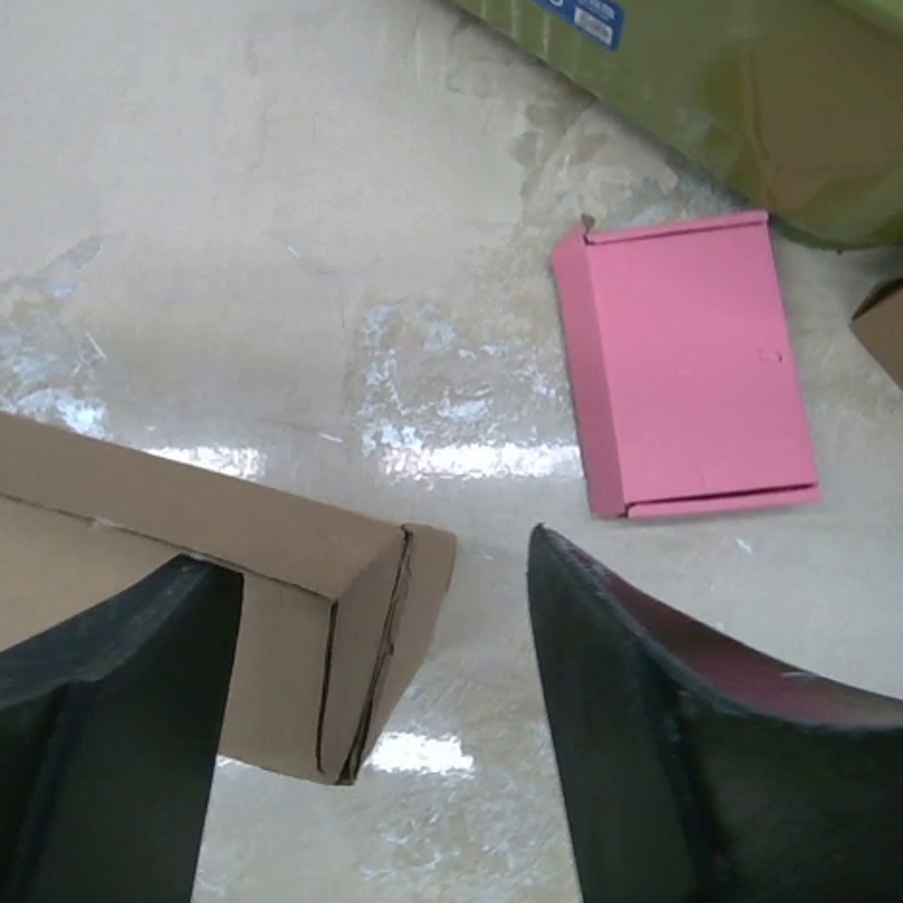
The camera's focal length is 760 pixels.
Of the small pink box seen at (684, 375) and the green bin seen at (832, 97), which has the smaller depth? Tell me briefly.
Closer: the green bin
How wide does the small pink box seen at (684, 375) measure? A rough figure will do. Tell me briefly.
I'd say 92 millimeters.
